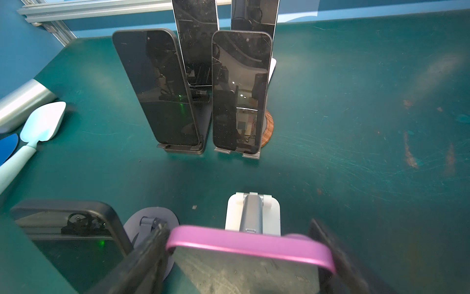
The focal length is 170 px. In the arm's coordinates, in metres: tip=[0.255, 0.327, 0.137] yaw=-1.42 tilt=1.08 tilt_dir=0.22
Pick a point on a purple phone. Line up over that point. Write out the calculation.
Purple phone: pixel (229, 261)
Going straight down, the gripper lands at: (234, 230)
Error right in the image ~ 0.001 m
Error up in the image ~ -0.013 m
Image right, in the arm's axes = (cos(yaw), sin(yaw)) = (cos(-1.42), sin(-1.42)) = (0.150, -0.989)
Image up, in the arm's axes = (-sin(yaw), cos(yaw)) = (0.989, 0.150)
Move = error right * image right + error up * image up = 0.001 * (0.150, -0.989) + (-0.013) * (0.989, 0.150) = (-0.013, -0.003) m
New position = tip + move = (0.255, 0.327) + (-0.013, -0.003) = (0.242, 0.324) m
Length of the move = sqrt((-0.013)**2 + (-0.003)**2) = 0.013 m
Lined up to begin with (within 0.02 m)? 0.013 < 0.02, so yes
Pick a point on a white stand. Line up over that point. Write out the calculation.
White stand: pixel (271, 209)
Going straight down, the gripper lands at: (234, 230)
Error right in the image ~ 0.034 m
Error up in the image ~ 0.035 m
Image right, in the arm's axes = (cos(yaw), sin(yaw)) = (cos(-1.42), sin(-1.42)) = (0.150, -0.989)
Image up, in the arm's axes = (-sin(yaw), cos(yaw)) = (0.989, 0.150)
Move = error right * image right + error up * image up = 0.034 * (0.150, -0.989) + 0.035 * (0.989, 0.150) = (0.040, -0.028) m
New position = tip + move = (0.255, 0.327) + (0.040, -0.028) = (0.295, 0.299) m
Length of the move = sqrt(0.040**2 + (-0.028)**2) = 0.049 m
Lined up to begin with (within 0.02 m)? 0.049 >= 0.02, so no
